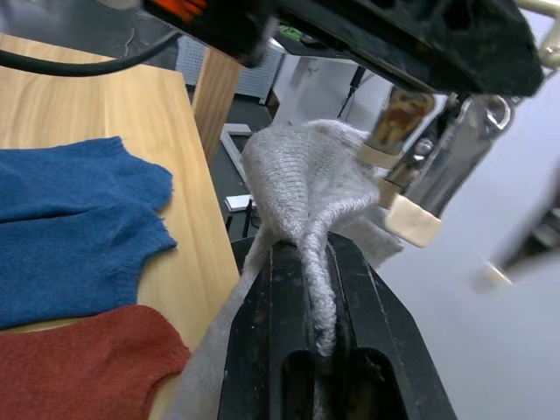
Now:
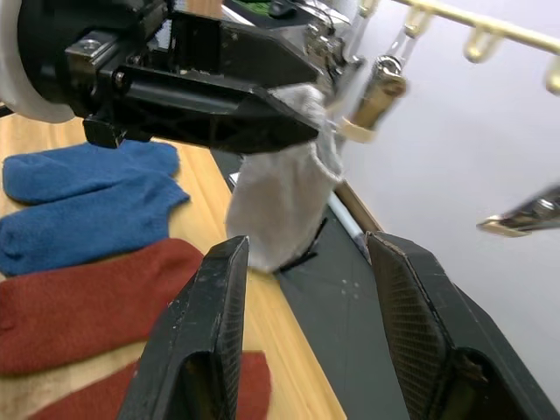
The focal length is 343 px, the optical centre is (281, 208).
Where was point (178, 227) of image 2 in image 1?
[152, 289]
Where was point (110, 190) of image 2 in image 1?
[70, 219]
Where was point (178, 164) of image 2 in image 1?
[169, 195]
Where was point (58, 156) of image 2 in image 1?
[12, 159]
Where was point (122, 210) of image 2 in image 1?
[80, 251]
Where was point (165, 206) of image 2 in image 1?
[141, 254]
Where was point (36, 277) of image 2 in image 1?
out of view
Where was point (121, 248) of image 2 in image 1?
[62, 310]
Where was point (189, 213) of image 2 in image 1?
[171, 269]
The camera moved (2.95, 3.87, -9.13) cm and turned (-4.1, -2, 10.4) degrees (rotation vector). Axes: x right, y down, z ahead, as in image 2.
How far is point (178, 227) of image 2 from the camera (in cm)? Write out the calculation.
Match in image 1: (152, 289)
Lens distortion: small
Corrected for the turn = (152, 289) rotated by (4.1, 2, -10.4) degrees = (181, 283)
Shift in y = 283 - 227 = 56 px
Pixels from centre = 283 - 208 = 75 px
Depth = (focal length * move down - pixels from centre * move ahead) / shift = (343 * 3.87 - 75 * (-9.13)) / 56 = (1327.41 - (-684.75)) / 56 = 2012.16 / 56 = 35.9 cm
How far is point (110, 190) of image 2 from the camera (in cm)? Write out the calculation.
Match in image 1: (70, 219)
Lens distortion: small
Corrected for the turn = (70, 219) rotated by (4.1, 2, -10.4) degrees = (90, 231)
Shift in y = 231 - 190 = 41 px
Pixels from centre = 231 - 208 = 23 px
Depth = (focal length * move down - pixels from centre * move ahead) / shift = (343 * 3.87 - 23 * (-9.13)) / 41 = (1327.41 - (-209.99)) / 41 = 1537.4 / 41 = 37.5 cm
